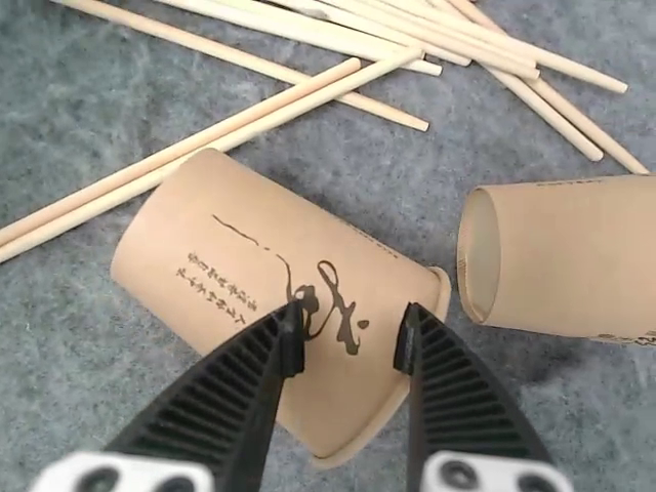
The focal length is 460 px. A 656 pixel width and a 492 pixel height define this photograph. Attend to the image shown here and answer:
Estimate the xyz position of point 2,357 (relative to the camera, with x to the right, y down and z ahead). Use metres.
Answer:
(-0.125, 0.041, 0.171)

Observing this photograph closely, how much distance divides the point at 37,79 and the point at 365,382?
171mm

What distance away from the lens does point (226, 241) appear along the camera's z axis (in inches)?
5.68

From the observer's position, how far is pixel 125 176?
181mm

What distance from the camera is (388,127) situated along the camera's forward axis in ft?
0.67

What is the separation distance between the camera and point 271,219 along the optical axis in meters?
0.15

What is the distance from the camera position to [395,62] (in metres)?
0.20

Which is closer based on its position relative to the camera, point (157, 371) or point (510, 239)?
point (510, 239)

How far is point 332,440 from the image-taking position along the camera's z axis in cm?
14.4

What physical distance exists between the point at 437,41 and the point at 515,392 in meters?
0.16

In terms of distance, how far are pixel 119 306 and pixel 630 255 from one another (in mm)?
182

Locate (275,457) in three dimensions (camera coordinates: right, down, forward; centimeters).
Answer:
(-2.5, 8.3, 18.3)

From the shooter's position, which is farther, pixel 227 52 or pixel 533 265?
pixel 227 52

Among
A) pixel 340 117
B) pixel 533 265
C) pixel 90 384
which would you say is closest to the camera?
pixel 533 265

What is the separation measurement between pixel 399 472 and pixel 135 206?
151 millimetres

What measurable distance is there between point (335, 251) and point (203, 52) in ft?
0.35

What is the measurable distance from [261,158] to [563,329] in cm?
13.2

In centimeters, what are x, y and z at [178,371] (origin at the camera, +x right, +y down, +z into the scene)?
(-6.2, 4.9, 18.1)

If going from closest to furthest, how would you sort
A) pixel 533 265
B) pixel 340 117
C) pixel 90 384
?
pixel 533 265 < pixel 90 384 < pixel 340 117

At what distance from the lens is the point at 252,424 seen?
0.09 meters

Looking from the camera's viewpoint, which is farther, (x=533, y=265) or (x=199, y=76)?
(x=199, y=76)

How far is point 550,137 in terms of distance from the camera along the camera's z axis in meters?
0.21

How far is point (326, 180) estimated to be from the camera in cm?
19.6
